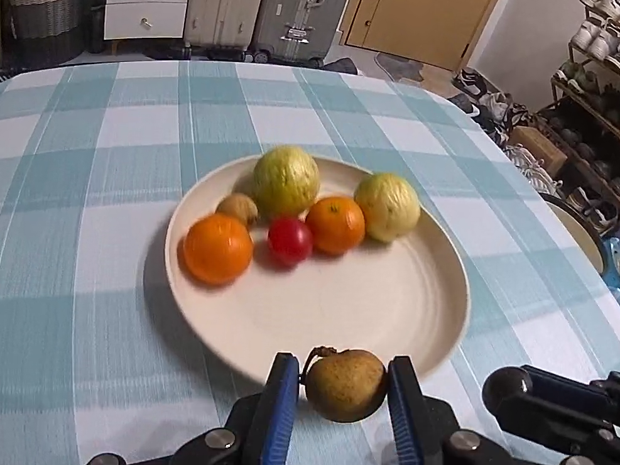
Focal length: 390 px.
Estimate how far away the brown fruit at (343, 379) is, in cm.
13.4
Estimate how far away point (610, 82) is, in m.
1.43
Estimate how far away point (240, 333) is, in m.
0.23
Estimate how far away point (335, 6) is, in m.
1.49
